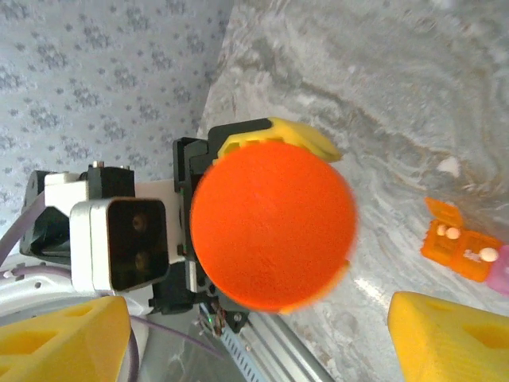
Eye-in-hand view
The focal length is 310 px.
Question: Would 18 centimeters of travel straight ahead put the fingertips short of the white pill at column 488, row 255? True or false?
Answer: False.

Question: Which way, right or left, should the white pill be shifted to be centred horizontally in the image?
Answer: left

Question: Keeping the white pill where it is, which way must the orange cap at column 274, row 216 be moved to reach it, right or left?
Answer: right

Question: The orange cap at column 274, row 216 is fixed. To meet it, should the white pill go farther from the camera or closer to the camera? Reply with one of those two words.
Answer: closer

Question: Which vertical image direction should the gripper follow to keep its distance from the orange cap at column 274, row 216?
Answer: down

